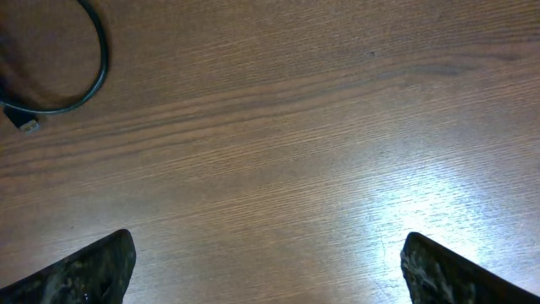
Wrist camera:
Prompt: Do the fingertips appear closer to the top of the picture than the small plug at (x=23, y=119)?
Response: No.

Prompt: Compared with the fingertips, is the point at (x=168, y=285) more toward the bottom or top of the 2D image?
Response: Bottom.

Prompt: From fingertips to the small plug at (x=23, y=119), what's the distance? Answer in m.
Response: Approx. 0.272 m.

